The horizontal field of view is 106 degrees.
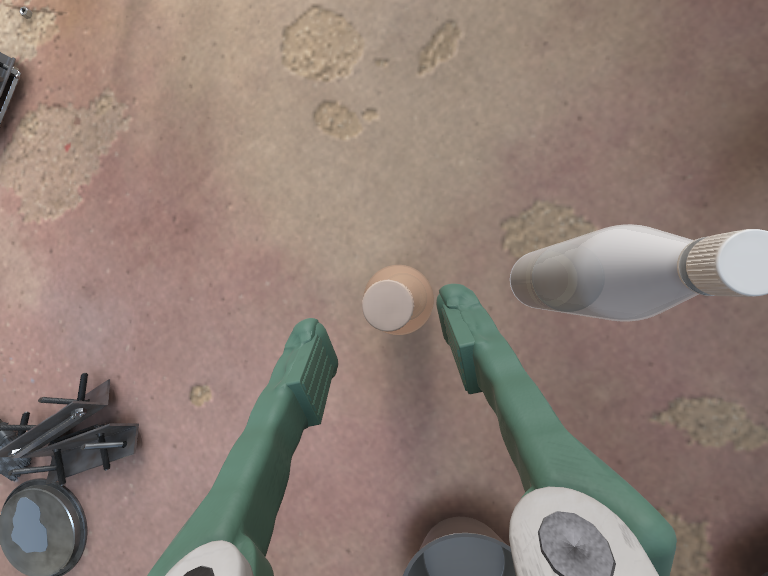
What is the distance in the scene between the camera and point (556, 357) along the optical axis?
364mm

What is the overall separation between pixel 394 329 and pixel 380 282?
27 millimetres

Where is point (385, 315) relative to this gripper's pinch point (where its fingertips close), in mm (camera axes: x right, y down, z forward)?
(0, -5, 26)

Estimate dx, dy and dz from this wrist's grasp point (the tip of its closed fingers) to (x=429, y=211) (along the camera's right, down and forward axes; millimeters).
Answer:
(59, -120, 248)

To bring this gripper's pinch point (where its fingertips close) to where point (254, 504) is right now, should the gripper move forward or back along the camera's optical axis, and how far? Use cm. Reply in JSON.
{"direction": "back", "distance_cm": 6.4}

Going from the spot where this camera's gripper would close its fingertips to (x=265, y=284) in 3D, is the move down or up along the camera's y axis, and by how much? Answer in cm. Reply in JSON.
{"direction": "up", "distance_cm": 2.5}

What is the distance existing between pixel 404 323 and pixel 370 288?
27 millimetres

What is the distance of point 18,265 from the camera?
45.1cm

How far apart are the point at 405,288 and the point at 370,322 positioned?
0.088 ft

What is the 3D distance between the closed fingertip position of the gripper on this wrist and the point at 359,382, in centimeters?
28.0

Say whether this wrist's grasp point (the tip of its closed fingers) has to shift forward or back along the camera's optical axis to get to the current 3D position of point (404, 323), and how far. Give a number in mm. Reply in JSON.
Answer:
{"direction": "forward", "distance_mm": 25}

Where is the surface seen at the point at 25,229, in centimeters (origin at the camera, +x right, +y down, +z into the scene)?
(-55.4, -9.0, 45.0)

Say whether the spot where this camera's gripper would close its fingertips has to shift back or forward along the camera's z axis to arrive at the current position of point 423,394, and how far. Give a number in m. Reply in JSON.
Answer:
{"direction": "forward", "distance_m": 0.247}

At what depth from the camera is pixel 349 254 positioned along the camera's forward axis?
394mm

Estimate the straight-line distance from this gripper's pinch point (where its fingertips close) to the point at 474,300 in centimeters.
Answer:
4.3

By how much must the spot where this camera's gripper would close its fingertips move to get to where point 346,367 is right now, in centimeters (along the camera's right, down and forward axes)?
(-5.1, 8.7, 25.9)

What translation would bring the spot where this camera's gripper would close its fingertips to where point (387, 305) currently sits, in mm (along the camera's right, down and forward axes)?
(1, -10, 26)

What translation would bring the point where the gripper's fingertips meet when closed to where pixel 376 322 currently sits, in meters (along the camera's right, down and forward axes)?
(-0.005, -0.001, 0.026)

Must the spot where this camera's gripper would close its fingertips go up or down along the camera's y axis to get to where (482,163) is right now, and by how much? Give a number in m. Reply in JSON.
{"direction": "up", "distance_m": 0.180}

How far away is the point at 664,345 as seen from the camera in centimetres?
35.1
